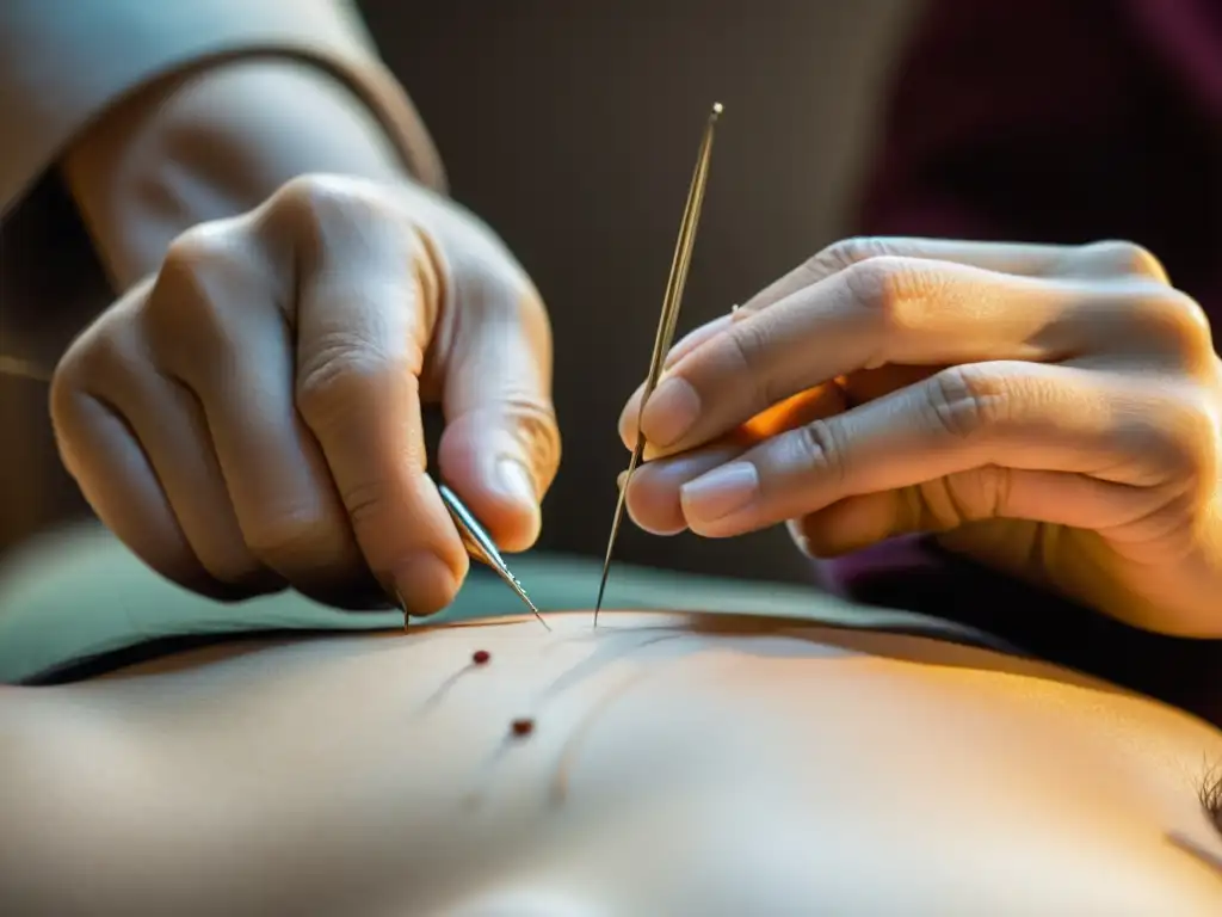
At its longest, the long thin gold needle located at <664, 325> measures roughly 4.1 in.
In this image, the depth of the long thin gold needle located at <664, 325> is roughly 14.2 in.
